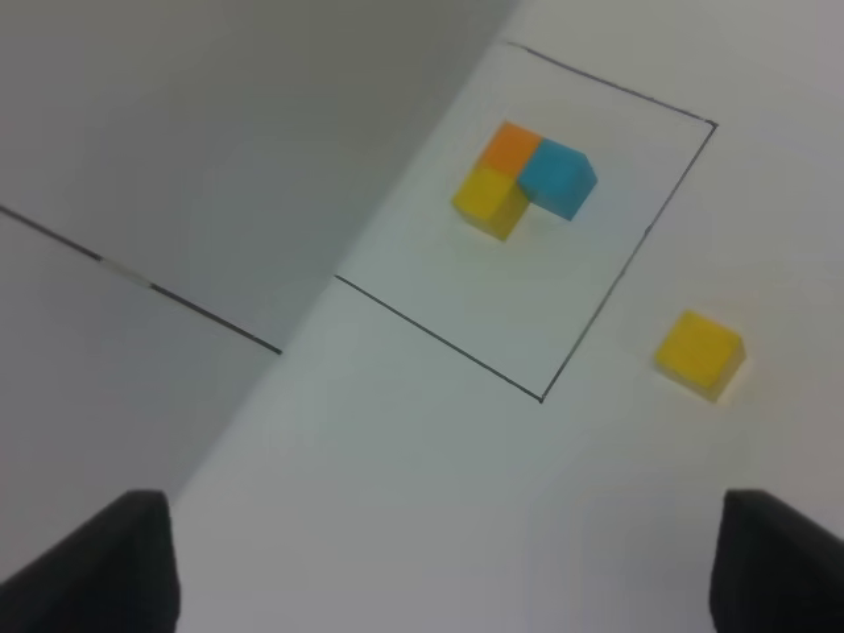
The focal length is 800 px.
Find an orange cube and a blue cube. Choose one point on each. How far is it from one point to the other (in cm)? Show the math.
Orange cube: at (514, 144), depth ~ 62.3 cm
Blue cube: at (558, 178), depth ~ 59.9 cm
Gap across the image ~ 4.3 cm
Depth gap = 62.3 - 59.9 = 2.4 cm
Distance = sqrt(gap across the image**2 + depth gap**2) = sqrt(4.3**2 + 2.4**2) = 4.9 cm
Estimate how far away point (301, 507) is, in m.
0.662
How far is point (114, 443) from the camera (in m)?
0.625
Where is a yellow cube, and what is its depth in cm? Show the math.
Location: (702, 355)
Opposite edges: (669, 334), (734, 374)
Span in the image = sqrt((734 - 669)**2 + (374 - 334)**2) = 76 px
Physical span ~ 5.1 cm
Distance = focal length * physical span / span in the image = 800 * 5.1 / 76 = 53.7 cm
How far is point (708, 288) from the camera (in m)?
0.570
